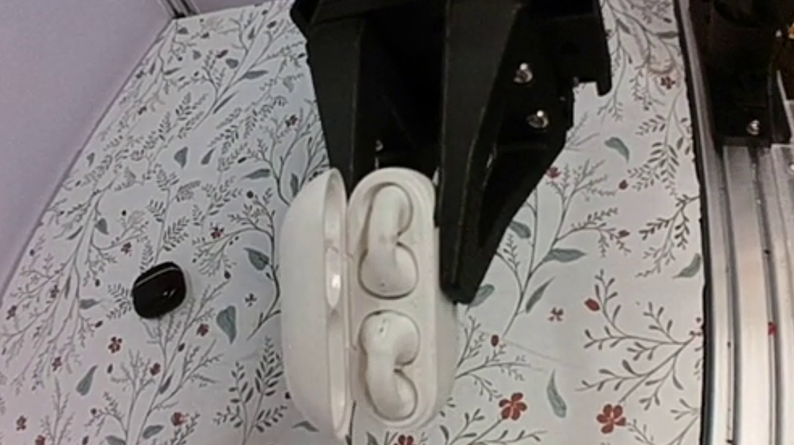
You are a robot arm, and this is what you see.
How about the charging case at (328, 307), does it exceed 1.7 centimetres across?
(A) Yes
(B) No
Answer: A
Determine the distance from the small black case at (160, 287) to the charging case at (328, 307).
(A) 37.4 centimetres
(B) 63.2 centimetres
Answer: A
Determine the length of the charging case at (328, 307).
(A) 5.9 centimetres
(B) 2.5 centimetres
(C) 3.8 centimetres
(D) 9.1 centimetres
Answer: A
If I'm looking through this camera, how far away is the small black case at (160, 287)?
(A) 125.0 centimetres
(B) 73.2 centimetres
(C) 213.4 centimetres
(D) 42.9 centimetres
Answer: D
